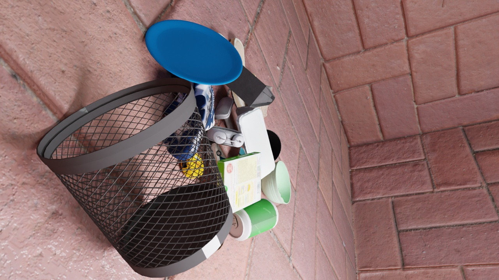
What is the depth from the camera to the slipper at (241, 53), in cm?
119.9
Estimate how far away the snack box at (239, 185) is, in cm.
89.7
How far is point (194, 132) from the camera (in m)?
0.77
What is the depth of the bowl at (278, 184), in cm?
123.6
